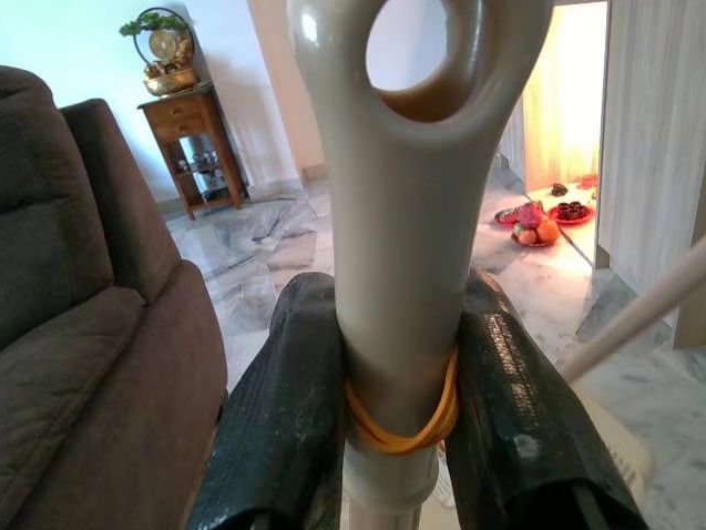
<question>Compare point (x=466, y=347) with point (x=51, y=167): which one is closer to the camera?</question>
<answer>point (x=466, y=347)</answer>
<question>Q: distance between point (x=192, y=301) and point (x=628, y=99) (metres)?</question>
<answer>1.121</answer>
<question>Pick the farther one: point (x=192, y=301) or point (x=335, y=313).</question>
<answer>point (x=192, y=301)</answer>
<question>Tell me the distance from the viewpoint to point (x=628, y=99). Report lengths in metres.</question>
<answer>1.071</answer>
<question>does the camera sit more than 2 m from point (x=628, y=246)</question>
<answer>no</answer>
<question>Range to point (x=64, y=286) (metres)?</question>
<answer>0.808</answer>
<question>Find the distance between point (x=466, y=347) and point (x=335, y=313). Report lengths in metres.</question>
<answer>0.021</answer>
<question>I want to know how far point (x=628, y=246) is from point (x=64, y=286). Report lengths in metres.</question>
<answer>1.304</answer>
